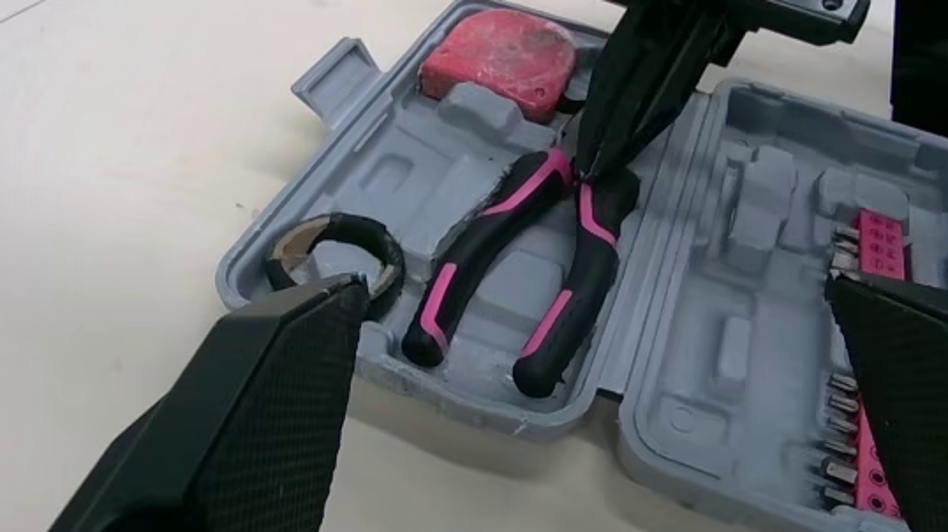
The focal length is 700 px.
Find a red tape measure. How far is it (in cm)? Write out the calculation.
Position in the image: (501, 53)
Edges: (440, 46), (572, 76)
Apparent span = √((572 − 440)² + (76 − 46)²) = 135 px
Real span ≈ 5.9 cm
Depth = focal length × real span / apparent span = 700 × 5.9 / 135 = 30.6 cm
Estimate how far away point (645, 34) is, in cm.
23.9
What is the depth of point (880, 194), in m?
0.277
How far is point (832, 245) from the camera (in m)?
0.263
